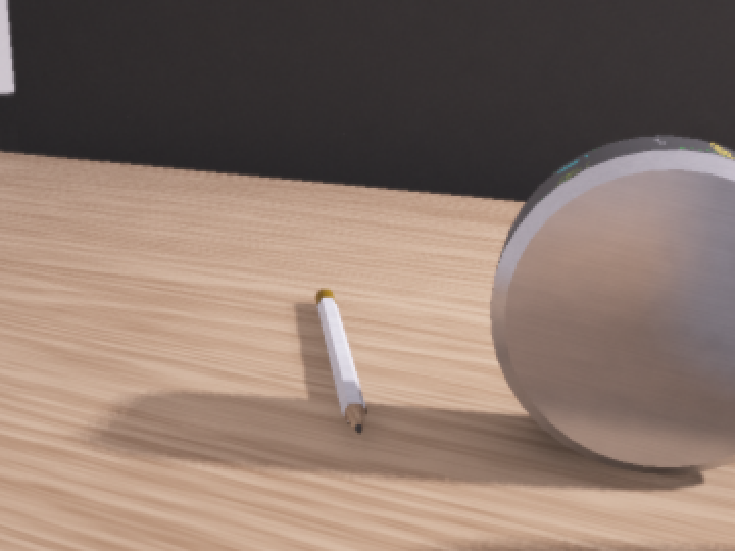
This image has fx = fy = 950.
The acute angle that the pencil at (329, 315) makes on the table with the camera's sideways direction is 83°.
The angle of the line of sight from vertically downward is 74°.
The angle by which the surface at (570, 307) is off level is 90°.
